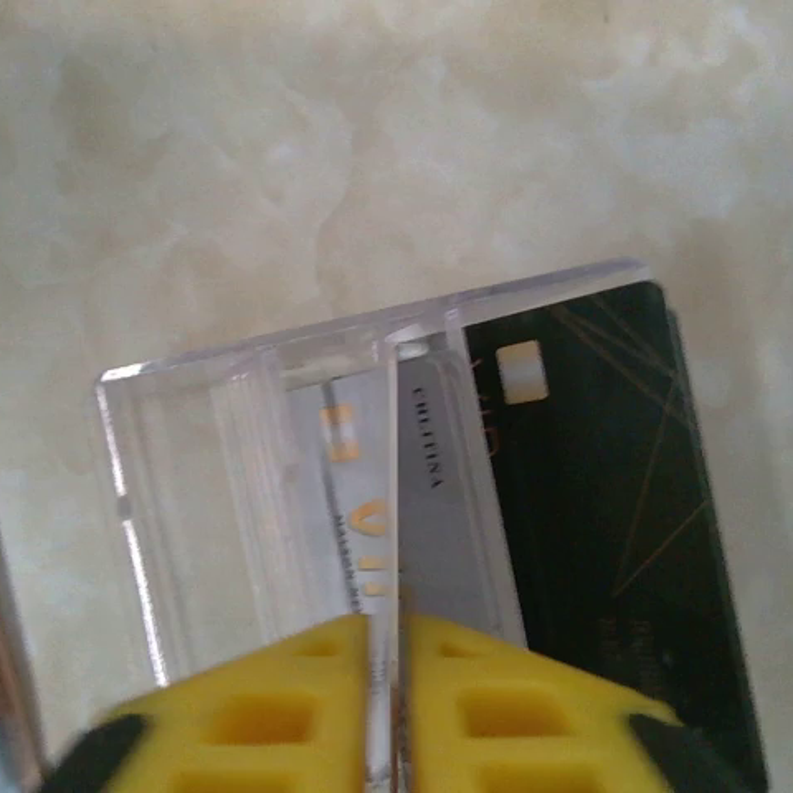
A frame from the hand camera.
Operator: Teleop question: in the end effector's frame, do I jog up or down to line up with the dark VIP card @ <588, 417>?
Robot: Up.
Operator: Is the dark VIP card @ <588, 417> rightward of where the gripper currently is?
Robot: Yes.
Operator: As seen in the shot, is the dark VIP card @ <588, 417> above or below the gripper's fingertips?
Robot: Above.
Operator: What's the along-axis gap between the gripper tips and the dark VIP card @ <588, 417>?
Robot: Approx. 1.3 in.
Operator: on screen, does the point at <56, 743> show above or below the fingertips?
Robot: Below.
